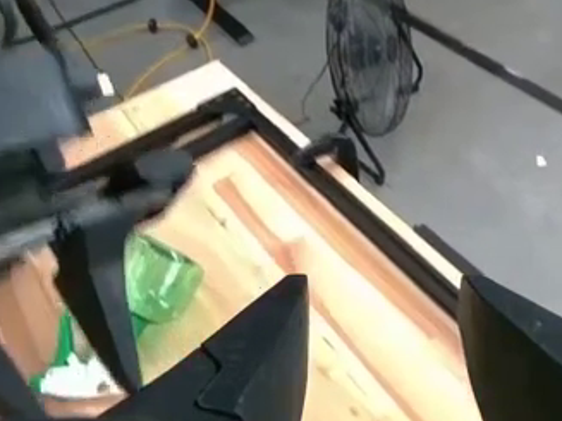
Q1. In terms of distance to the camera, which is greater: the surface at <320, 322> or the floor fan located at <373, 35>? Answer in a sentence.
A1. The floor fan located at <373, 35> is further.

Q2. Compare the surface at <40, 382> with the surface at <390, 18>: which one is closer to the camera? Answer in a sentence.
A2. Pretty sure it's the surface at <40, 382>.

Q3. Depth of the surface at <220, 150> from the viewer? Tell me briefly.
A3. Roughly 0.745m from the viewpoint.

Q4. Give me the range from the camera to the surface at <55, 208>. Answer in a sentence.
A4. I'd say 0.243m.

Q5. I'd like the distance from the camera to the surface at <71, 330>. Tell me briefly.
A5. Looks like 0.565m.

